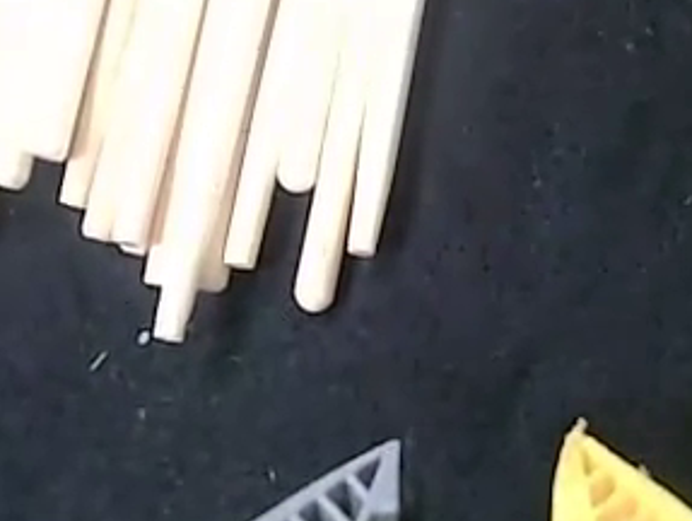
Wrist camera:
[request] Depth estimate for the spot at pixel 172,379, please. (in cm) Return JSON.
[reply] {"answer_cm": 16.5}
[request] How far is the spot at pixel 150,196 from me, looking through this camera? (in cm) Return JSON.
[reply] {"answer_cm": 16.8}
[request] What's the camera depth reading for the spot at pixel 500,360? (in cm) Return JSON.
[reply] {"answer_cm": 15.0}
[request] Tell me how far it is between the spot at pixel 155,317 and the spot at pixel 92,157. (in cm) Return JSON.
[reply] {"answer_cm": 2.7}
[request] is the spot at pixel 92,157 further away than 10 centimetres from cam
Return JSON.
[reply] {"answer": true}
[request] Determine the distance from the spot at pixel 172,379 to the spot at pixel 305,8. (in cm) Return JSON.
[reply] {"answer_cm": 5.9}
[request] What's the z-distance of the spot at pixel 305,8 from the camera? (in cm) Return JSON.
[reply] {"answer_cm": 16.8}
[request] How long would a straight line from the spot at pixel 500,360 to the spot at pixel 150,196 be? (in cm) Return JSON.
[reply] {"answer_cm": 5.8}
